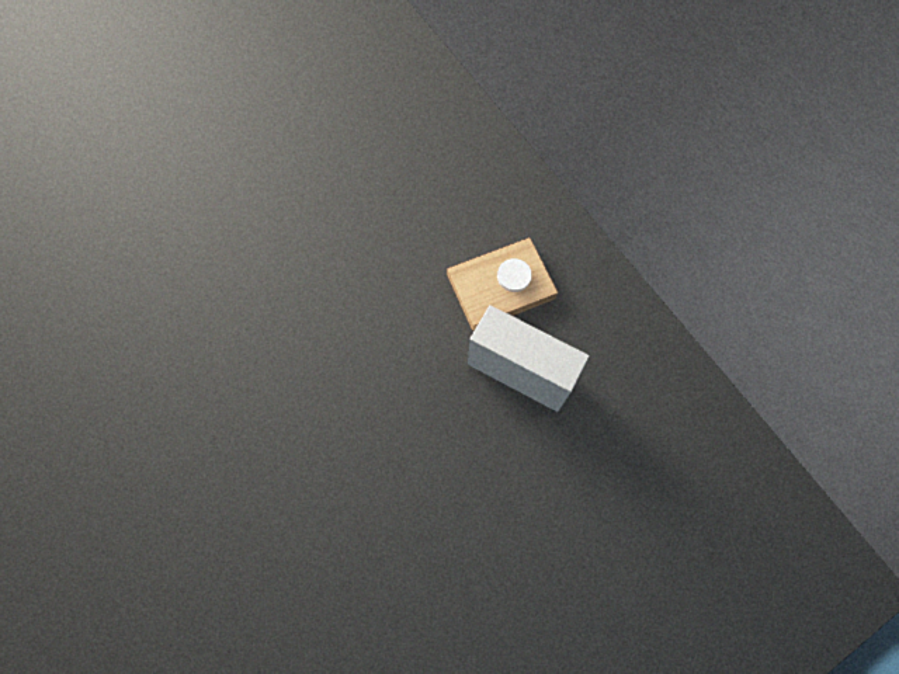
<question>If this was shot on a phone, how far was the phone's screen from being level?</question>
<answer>Approximately 19 deg</answer>
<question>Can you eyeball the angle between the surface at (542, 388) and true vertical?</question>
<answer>Approximately 0 deg</answer>
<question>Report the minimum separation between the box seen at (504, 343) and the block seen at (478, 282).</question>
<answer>Approximately 0.009m</answer>
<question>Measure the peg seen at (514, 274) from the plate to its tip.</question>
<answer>Approximately 0.009m</answer>
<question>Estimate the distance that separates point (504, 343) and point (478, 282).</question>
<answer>Approximately 0.139m</answer>
